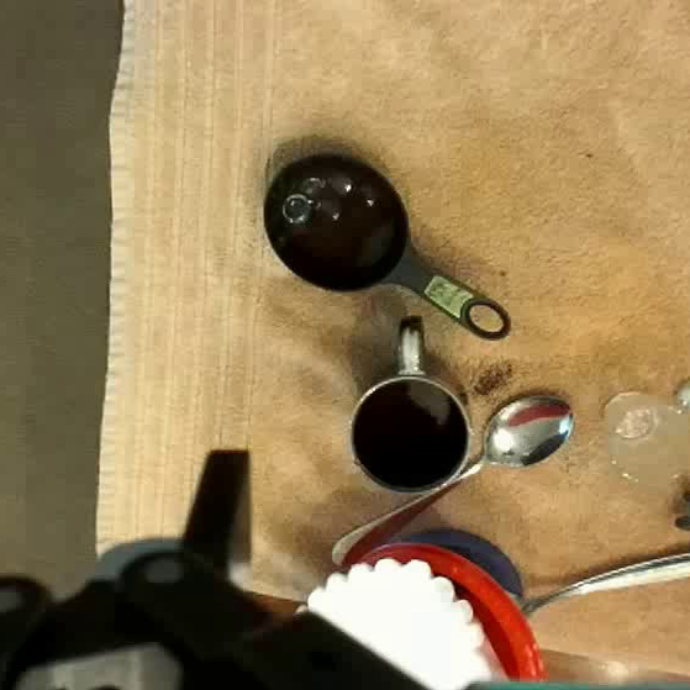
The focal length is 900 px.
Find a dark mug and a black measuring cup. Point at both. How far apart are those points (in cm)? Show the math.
Dark mug: pixel (407, 420), depth ≈ 55.1 cm
Black measuring cup: pixel (337, 226), depth ≈ 58.5 cm
Gap across the image ≈ 13.1 cm
Depth gap = 58.5 − 55.1 = 3.4 cm
Total distance = √(gap across the image² + depth gap²) = √(13.1² + 3.4²) = 13.5 cm
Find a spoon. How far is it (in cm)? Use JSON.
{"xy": [535, 420], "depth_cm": 58.6}
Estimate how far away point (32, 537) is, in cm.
158.6
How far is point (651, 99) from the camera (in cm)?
54.8
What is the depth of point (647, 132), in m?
0.55
